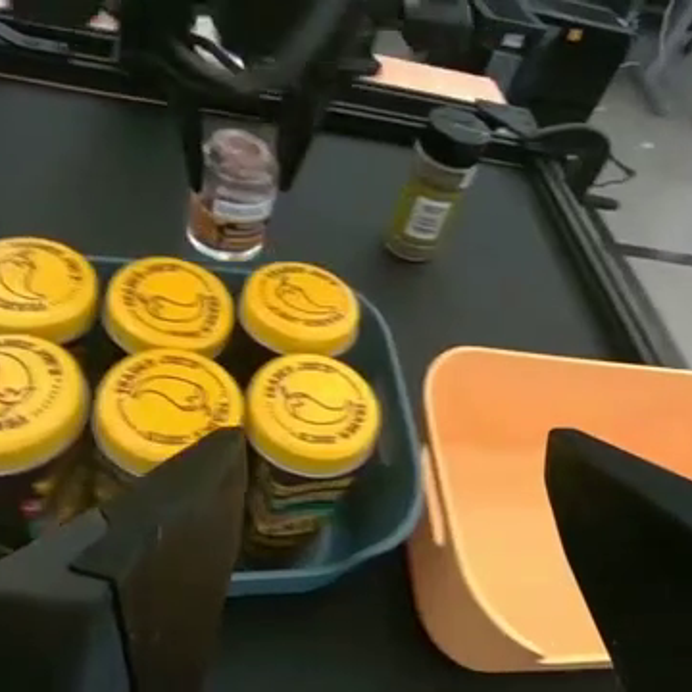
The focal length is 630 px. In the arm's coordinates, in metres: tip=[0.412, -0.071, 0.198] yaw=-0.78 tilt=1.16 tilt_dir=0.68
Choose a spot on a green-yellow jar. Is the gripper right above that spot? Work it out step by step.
Green-yellow jar: at (423, 187)
Where the gripper would land: below the picture
Offset right in the picture ≈ 0.077 m
Offset up in the picture ≈ 0.320 m
Picture right, in the arm's axes = (cos(yaw), sin(yaw)) = (cos(-0.78), sin(-0.78)) = (0.711, -0.703)
Picture up, in the arm's axes = (-sin(yaw), cos(yaw)) = (0.703, 0.711)
Move = offset right × picture right + offset up × picture up = 0.077 × (0.711, -0.703) + 0.320 × (0.703, 0.711) = (0.280, 0.173) m
Target = tip + move = (0.412, -0.071) + (0.280, 0.173) = (0.692, 0.102) m
Length of the move = √(0.280² + 0.173²) = 0.329 m
Lined up (within 0.02 m)? 0.329 ≥ 0.02, so no
